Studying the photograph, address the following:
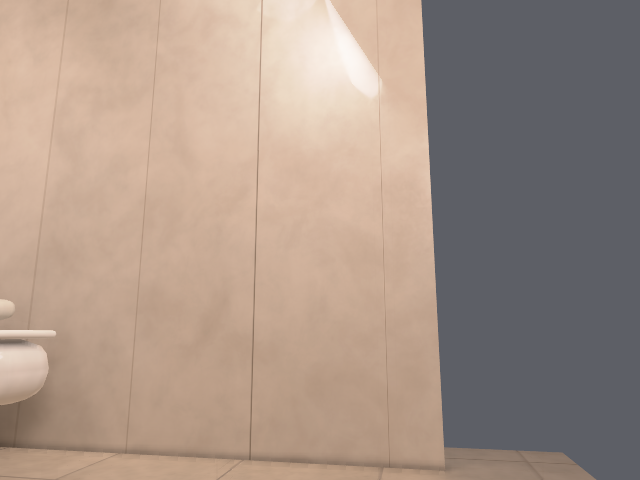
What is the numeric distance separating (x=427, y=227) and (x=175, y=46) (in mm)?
1670

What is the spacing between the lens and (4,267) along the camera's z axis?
96.25 inches

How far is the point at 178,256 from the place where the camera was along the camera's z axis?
7.418 ft

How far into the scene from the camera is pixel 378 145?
2.17 m

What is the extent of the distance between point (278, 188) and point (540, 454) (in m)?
1.72

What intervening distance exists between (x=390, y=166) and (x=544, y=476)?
1.41 meters

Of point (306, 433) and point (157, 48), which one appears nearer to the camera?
point (306, 433)

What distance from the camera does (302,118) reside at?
2.28 metres

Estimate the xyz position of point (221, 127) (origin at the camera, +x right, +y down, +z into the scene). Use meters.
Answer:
(-0.502, -0.573, 2.355)

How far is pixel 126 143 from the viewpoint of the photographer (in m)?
2.45

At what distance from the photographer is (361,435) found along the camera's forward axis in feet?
6.36

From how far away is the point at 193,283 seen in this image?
221.8 cm

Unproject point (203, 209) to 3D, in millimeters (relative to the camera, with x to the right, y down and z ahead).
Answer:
(-576, -151, 2284)

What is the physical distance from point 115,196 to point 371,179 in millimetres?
1326

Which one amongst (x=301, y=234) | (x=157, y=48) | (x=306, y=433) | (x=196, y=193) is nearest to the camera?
(x=306, y=433)

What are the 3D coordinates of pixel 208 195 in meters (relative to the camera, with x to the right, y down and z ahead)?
(-0.554, -0.221, 2.294)

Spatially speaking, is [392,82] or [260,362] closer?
[260,362]

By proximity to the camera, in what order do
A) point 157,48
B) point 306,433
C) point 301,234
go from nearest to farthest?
point 306,433
point 301,234
point 157,48

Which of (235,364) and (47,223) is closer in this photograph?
(235,364)

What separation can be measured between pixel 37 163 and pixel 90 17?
0.90 meters

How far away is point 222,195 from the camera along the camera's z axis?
2.28 meters

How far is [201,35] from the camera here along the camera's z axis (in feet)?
8.16

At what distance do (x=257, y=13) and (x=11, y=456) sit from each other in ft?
8.01
